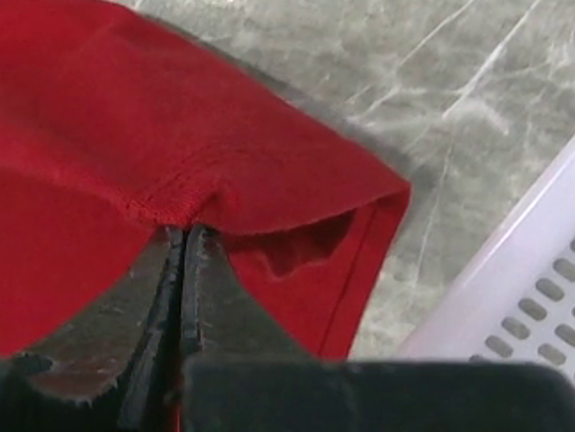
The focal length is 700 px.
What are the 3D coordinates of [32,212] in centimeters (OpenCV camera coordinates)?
(-11.0, -0.1, 29.3)

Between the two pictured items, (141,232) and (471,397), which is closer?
(471,397)

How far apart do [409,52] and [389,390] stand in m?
0.240

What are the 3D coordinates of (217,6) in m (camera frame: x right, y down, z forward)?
(-0.027, -0.082, 0.266)

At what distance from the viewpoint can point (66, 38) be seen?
268 mm

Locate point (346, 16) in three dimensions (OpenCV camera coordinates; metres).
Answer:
(0.022, -0.075, 0.261)

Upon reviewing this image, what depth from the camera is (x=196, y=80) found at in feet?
0.820

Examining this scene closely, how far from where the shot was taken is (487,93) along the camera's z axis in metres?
0.262

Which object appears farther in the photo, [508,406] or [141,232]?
[141,232]

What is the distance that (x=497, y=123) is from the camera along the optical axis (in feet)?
0.865

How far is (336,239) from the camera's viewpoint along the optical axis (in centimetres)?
27.4

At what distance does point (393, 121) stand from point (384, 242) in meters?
0.046

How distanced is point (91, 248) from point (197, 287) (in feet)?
0.655

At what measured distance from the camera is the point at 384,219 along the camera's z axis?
27.1cm

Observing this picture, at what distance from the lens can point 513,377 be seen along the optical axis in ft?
0.118

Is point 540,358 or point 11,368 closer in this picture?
point 11,368

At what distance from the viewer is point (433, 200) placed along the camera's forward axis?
0.895 ft

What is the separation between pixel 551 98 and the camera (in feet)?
0.850

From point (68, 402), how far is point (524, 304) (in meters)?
0.256
